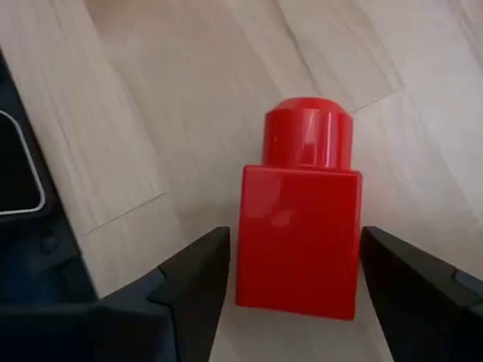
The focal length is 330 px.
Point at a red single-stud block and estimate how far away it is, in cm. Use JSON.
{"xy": [300, 226], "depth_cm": 7.9}
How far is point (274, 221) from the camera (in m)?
0.08
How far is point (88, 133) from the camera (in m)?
0.13
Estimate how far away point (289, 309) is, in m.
0.08
